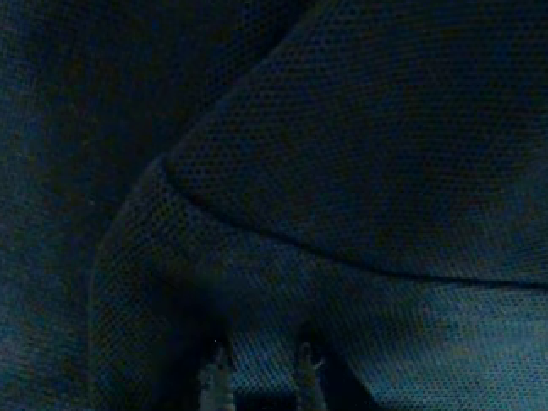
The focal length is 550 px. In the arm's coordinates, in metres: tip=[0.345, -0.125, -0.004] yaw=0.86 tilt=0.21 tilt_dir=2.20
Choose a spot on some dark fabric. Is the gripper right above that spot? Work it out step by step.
Dark fabric: at (379, 107)
Going straight down, the gripper lands at: (257, 350)
Error right in the image ≈ 0.019 m
Error up in the image ≈ 0.045 m
Image right, in the arm's axes = (cos(yaw), sin(yaw)) = (cos(0.86), sin(0.86)) = (0.652, 0.758)
Image up, in the arm's axes = (-sin(yaw), cos(yaw)) = (-0.758, 0.652)
Move = error right * image right + error up * image up = 0.019 * (0.652, 0.758) + 0.045 * (-0.758, 0.652) = (-0.022, 0.044) m
Target = tip + move = (0.345, -0.125) + (-0.022, 0.044) = (0.323, -0.081) m
Length of the move = sqrt((-0.022)^2 + 0.044^2) = 0.049 m
Lined up (within 0.02 m)? 0.049 >= 0.02, so no
